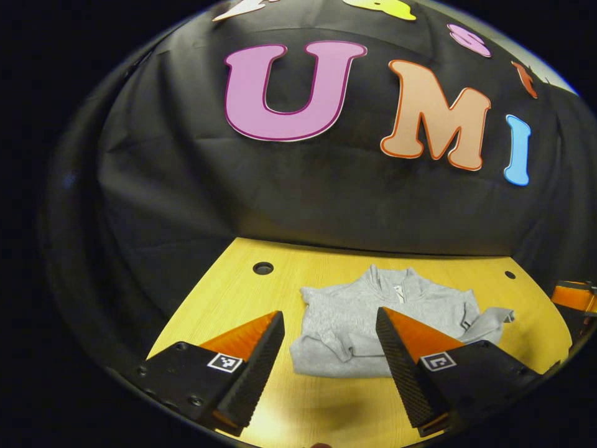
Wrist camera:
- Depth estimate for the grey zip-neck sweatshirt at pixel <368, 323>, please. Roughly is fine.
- ~32 cm
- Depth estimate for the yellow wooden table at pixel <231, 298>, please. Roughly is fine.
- ~37 cm
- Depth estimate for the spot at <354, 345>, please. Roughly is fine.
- ~27 cm
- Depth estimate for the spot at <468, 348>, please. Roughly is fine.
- ~5 cm
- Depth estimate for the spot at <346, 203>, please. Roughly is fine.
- ~48 cm
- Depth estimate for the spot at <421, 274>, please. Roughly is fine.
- ~44 cm
